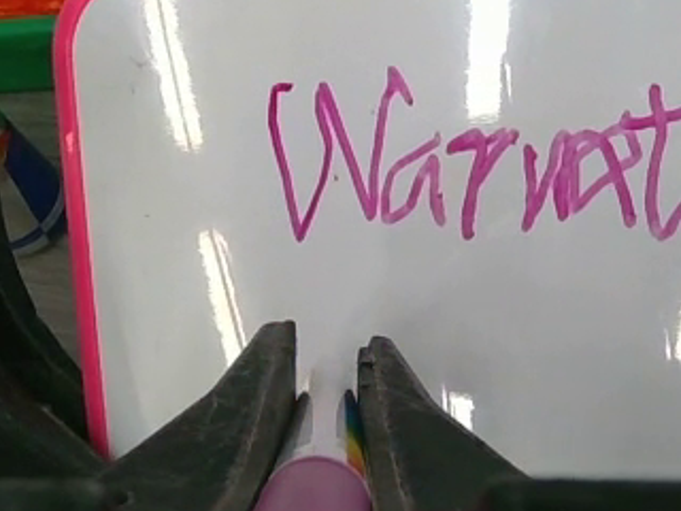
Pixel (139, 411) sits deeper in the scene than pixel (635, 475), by 3.8 cm.
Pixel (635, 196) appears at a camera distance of 18.7 cm.
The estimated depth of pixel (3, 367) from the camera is 23.7 cm.
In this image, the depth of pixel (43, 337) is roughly 24.5 cm.
